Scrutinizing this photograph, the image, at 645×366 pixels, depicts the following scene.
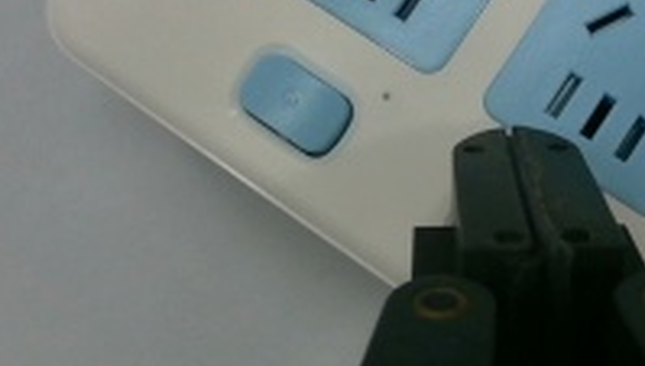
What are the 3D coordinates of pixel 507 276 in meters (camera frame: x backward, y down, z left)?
(-0.073, 0.010, -0.020)

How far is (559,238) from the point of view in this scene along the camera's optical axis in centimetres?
7.2

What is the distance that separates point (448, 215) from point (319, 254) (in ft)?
0.139

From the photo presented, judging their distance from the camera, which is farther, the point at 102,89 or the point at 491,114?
the point at 102,89

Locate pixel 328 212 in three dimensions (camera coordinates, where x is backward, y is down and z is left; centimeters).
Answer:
(-11.6, 0.5, -0.2)

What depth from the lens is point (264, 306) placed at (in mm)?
148

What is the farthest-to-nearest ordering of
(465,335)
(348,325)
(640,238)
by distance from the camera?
(348,325) > (640,238) > (465,335)

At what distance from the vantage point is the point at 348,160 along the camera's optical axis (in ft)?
0.379

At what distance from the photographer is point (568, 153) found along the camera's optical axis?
0.096 m

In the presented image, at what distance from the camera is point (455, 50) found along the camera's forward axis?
0.112 meters

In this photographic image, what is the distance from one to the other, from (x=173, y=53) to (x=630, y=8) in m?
0.076

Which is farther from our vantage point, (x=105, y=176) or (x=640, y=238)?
(x=105, y=176)

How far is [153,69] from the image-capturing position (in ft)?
0.410

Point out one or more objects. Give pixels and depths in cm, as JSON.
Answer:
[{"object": "strip", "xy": [578, 56], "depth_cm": 10.6}, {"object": "blue switch", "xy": [296, 102], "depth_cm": 11.7}]

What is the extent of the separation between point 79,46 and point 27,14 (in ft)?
0.150

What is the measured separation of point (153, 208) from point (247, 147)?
4.3 cm

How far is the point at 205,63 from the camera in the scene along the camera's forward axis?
12.3 centimetres

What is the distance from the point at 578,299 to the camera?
0.235ft
